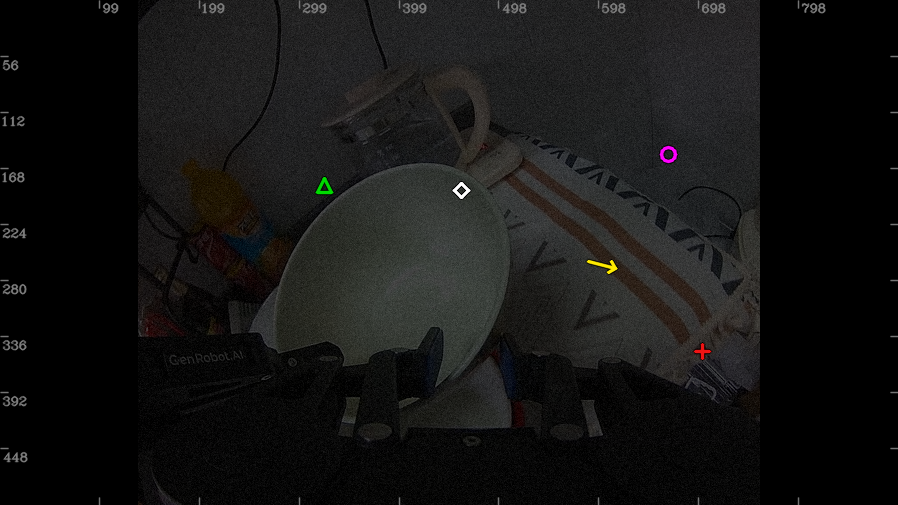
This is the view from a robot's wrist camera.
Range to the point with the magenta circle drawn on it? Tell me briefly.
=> 0.843 metres.
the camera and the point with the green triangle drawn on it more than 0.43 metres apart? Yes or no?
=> yes
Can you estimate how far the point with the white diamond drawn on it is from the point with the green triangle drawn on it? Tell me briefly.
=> roughly 0.460 metres
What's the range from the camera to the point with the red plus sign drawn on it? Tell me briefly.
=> 0.227 metres or so.
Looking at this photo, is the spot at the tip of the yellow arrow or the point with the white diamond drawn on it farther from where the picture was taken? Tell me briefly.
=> It would be the spot at the tip of the yellow arrow.
